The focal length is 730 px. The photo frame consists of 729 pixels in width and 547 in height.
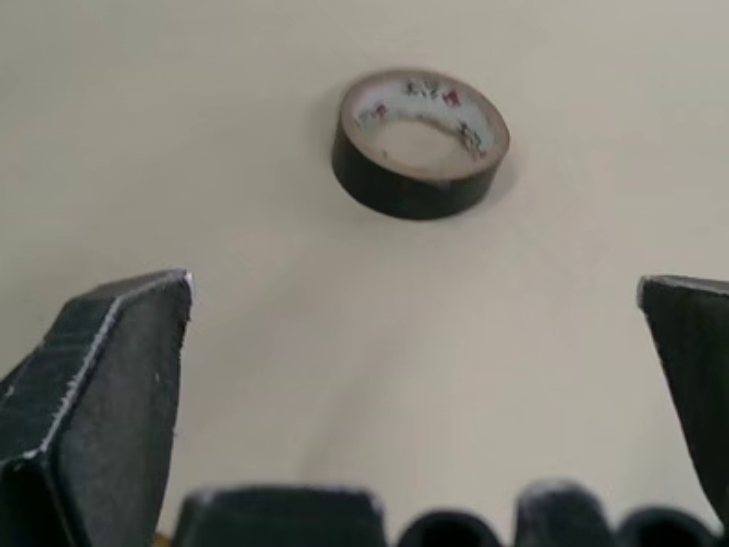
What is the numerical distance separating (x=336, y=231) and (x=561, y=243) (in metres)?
0.070

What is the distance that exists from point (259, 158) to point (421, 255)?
0.058m

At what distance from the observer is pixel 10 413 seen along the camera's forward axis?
63 millimetres

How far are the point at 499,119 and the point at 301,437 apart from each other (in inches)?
4.86

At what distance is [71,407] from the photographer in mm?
63

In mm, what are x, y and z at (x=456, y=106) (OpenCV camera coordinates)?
(30, -54, 236)

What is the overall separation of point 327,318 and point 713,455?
11.9cm

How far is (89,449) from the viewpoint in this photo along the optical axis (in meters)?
0.064

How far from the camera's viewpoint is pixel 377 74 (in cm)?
23.3

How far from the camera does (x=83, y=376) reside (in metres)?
0.066

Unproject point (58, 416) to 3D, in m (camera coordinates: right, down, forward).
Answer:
(-0.026, 0.012, 0.061)

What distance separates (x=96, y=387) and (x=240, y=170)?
0.158 m

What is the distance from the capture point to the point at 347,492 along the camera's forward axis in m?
0.056

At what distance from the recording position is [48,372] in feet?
0.220

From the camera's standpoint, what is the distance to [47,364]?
0.068 m

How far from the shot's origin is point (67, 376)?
6.6 centimetres

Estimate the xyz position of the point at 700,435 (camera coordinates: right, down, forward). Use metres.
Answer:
(0.041, 0.020, 0.088)
